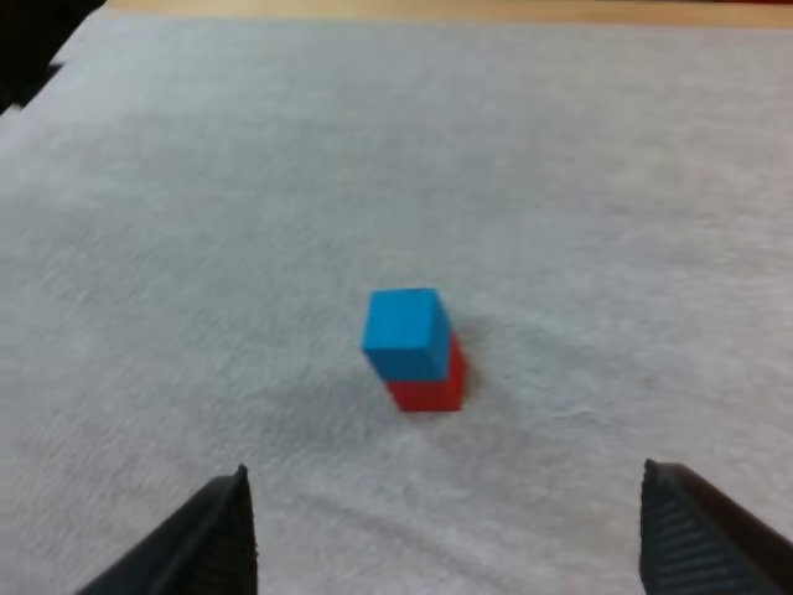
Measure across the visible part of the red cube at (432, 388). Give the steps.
Real span ≈ 4.9 cm
Opposite edges: (402, 411), (464, 366)
Span in pixels = √((464 - 402)² + (411 - 366)²) = 77 px
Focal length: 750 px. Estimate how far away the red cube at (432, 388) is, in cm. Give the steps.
Distance = focal length · real span / span in pixels = 750 · 4.9 / 77 = 47.7 cm
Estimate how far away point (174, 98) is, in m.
0.740
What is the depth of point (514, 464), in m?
0.442
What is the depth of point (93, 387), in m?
0.559
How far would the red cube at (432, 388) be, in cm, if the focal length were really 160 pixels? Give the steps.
Distance = focal length · real span / span in pixels = 160 · 4.9 / 77 = 10.2 cm
